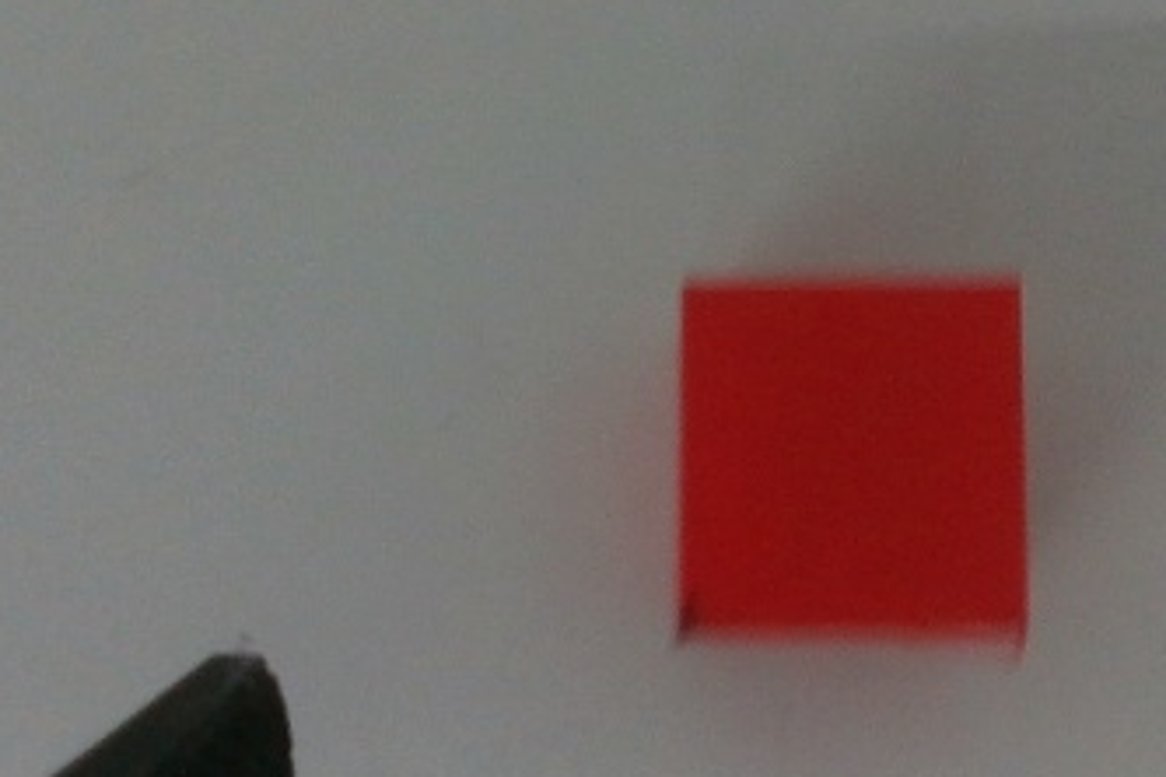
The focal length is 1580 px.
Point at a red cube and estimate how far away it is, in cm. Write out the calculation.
Pixel: (856, 463)
Endpoints: (852, 278), (852, 642)
Span in pixels = 642 - 278 = 364 px
Actual span ≈ 5.2 cm
Depth = focal length * actual span / span in pixels = 1580 * 5.2 / 364 = 22.6 cm
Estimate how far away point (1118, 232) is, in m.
0.282
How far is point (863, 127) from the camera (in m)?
0.284
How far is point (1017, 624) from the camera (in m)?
0.226
